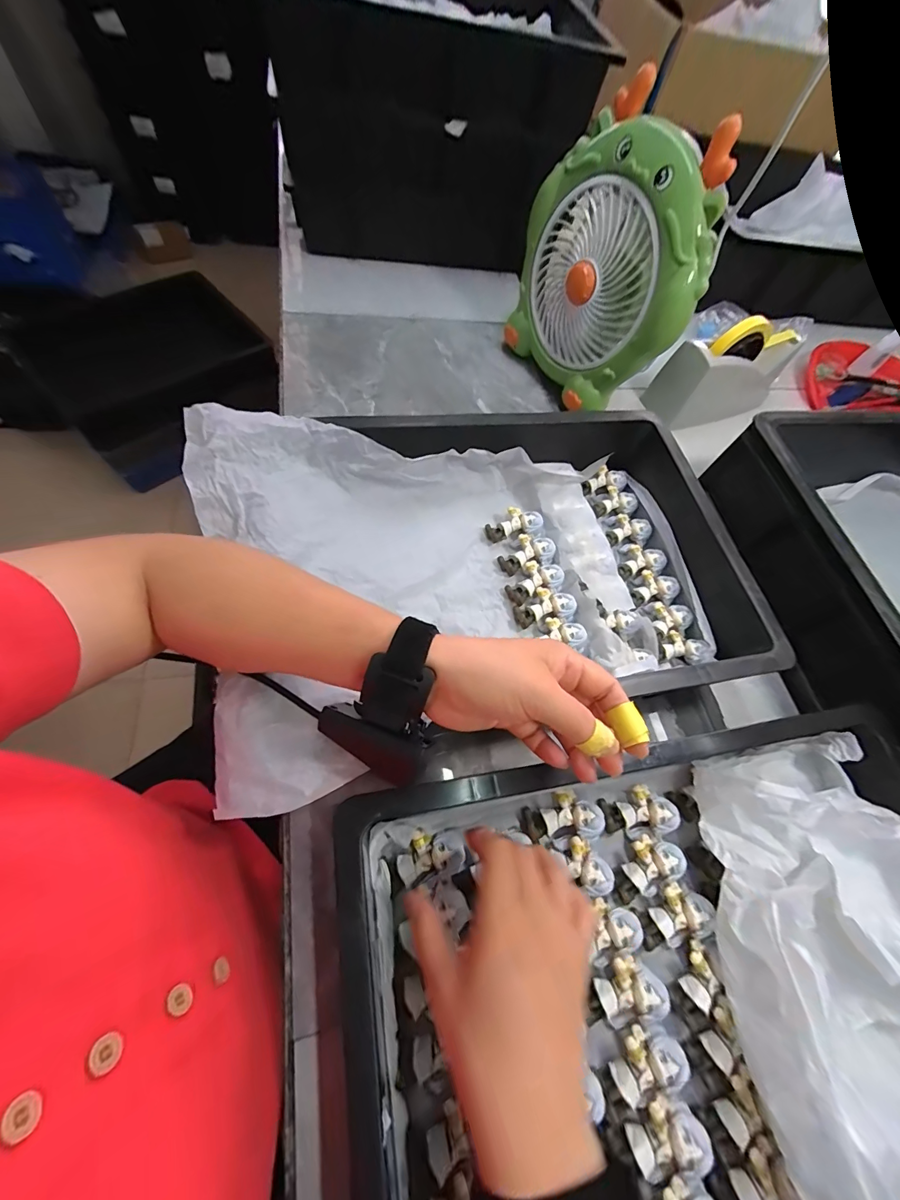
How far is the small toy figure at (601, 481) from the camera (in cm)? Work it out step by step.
Opposite edges: (581, 484), (627, 481)
Actual size ≈ 5.7 cm
Size in pixels = √((627 − 581)² + (484 − 481)²) = 46 px
Focal length ≈ 410 px
Distance = focal length × actual size ÷ size in pixels = 410 × 5.7 ÷ 46 = 50.8 cm
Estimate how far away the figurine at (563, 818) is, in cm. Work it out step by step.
Opposite edges: (520, 826), (604, 814)
Actual size ≈ 6.9 cm
Size in pixels = √((604 − 520)² + (826 − 814)²) = 85 px
Distance = focal length × actual size ÷ size in pixels = 410 × 6.9 ÷ 85 = 33.3 cm
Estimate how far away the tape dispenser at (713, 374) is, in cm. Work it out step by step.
Opposite edges: (641, 402), (805, 338)
Actual size ≈ 25.4 cm
Size in pixels = √((805 − 641)² + (402 − 338)²) = 176 px
Distance = focal length × actual size ÷ size in pixels = 410 × 25.4 ÷ 176 = 59.2 cm
